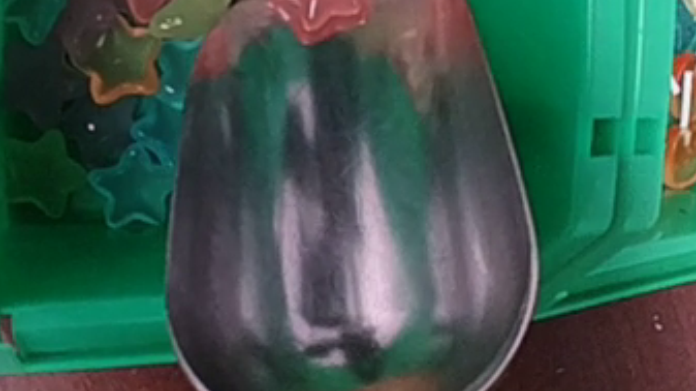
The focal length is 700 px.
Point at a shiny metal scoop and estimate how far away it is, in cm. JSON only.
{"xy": [352, 272], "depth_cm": 9.5}
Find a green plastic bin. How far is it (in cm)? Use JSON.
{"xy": [11, 292], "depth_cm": 12.1}
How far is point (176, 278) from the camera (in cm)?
9.9
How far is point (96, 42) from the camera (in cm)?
14.8
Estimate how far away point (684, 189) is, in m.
0.214
